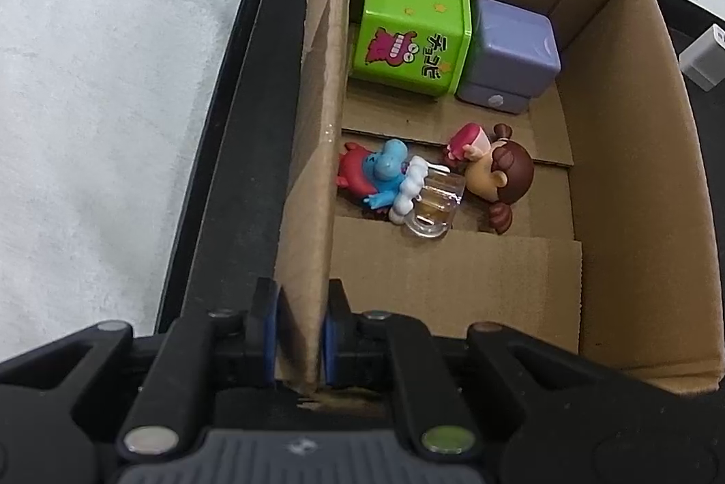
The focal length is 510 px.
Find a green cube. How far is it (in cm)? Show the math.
Position in the image: (415, 30)
Edge pixels: (360, 26), (468, 47)
Apparent size = sqrt((468 - 360)**2 + (47 - 26)**2) = 110 px
Actual size ~ 4.7 cm
Depth = focal length * actual size / apparent size = 510 * 4.7 / 110 = 21.8 cm
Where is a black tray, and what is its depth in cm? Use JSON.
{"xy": [225, 246], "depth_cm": 21.2}
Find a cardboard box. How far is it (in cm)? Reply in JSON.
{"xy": [604, 264], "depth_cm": 19.6}
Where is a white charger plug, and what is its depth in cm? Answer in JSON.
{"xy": [714, 54], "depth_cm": 26.8}
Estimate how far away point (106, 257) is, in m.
0.20
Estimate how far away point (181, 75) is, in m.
0.24
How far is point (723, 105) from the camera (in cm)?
29.4
